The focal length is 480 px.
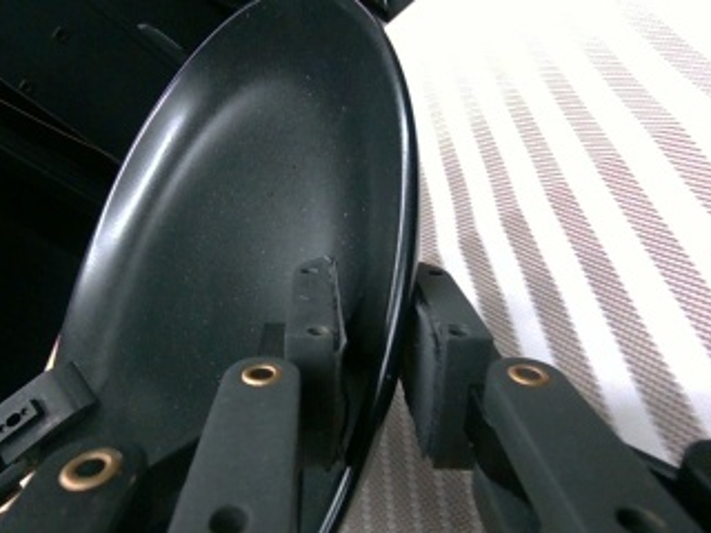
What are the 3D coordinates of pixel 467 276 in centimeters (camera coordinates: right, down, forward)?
(5.4, 0.5, 23.8)

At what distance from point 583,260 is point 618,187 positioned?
1.39 inches

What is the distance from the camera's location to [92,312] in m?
0.226

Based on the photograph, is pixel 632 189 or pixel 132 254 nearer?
pixel 632 189

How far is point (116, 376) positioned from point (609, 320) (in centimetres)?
20.5

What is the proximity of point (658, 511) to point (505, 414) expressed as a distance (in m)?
0.019

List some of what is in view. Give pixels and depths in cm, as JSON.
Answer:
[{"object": "plate", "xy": [245, 187], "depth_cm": 20.0}]

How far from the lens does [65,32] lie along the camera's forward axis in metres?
1.445

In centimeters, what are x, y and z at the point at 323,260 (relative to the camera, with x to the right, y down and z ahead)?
(-0.7, -0.1, 10.7)

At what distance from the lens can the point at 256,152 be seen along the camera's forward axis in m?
0.198

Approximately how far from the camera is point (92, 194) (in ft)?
5.201

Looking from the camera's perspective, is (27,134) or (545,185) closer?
(545,185)

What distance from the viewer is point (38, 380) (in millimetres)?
198

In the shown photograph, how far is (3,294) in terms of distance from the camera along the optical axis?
4.690 ft

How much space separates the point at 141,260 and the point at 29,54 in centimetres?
162.6

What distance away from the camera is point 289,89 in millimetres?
187

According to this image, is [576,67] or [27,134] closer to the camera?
[576,67]

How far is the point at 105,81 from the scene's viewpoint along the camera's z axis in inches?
60.57
